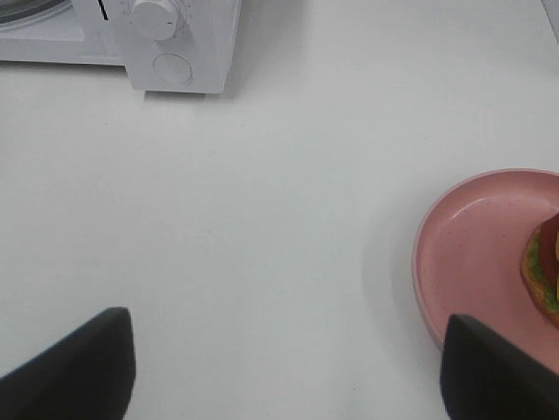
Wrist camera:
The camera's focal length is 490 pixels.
Q1. Checking alignment with the round button @ x=171, y=68: does the arm go left or right? Reply in plain English.
A1. Relative to the end effector, the round button @ x=171, y=68 falls on the left.

Q2. Checking alignment with the pink plate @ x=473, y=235: does the arm go left or right? Reply in plain English.
A2. Relative to the end effector, the pink plate falls on the right.

Q3. you need to point at the round button @ x=171, y=68 - up or down in your camera picture? Reply in plain English.
A3. For pointing at the round button @ x=171, y=68, the required shift in the wrist image is up.

Q4. What's the distance from my viewpoint to the pink plate? Reply in plain English.
A4. Measured from the camera, the pink plate is 404 millimetres away.

